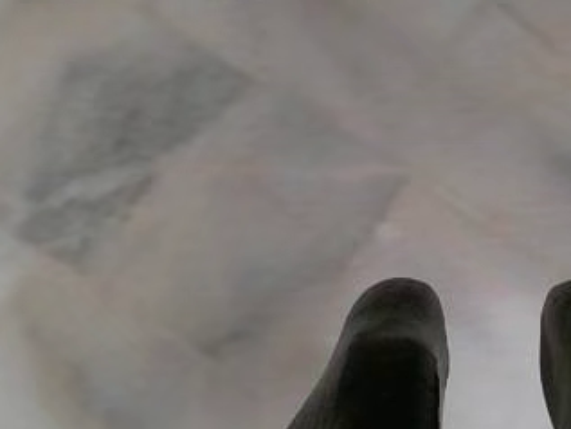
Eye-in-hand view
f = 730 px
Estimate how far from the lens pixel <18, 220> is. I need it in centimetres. About 72.6 cm
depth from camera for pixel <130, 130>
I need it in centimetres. About 73.4 cm
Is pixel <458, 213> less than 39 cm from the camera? No
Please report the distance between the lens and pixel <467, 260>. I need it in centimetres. About 65.2 cm
